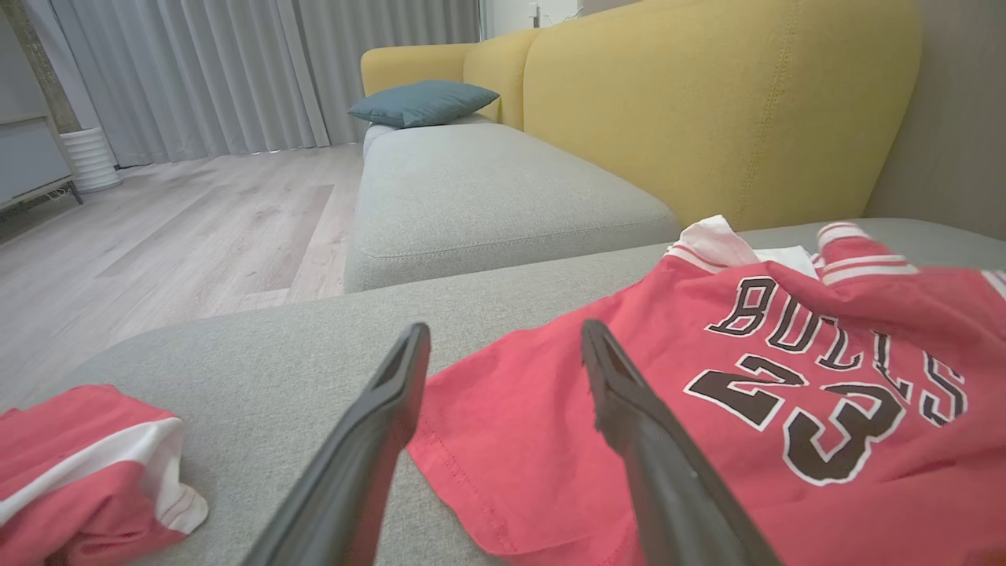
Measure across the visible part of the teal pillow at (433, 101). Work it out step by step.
Physical span ≈ 65.8 cm
Opposite edges: (349, 110), (497, 96)
Apparent span = √((497 − 349)² + (110 − 96)²) = 149 px
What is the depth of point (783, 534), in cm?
15.2
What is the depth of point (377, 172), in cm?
88.0
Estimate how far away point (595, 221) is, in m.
0.61
